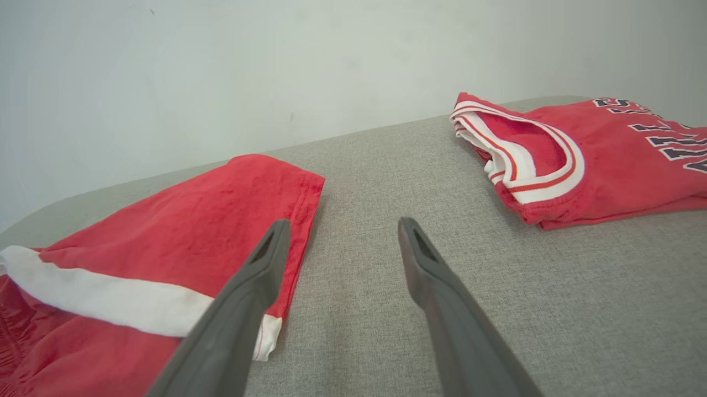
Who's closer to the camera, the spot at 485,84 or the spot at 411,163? The spot at 411,163.
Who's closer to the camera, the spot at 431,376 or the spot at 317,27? The spot at 431,376.
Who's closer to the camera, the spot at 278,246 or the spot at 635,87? The spot at 278,246.
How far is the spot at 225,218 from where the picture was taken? 20.8 centimetres.
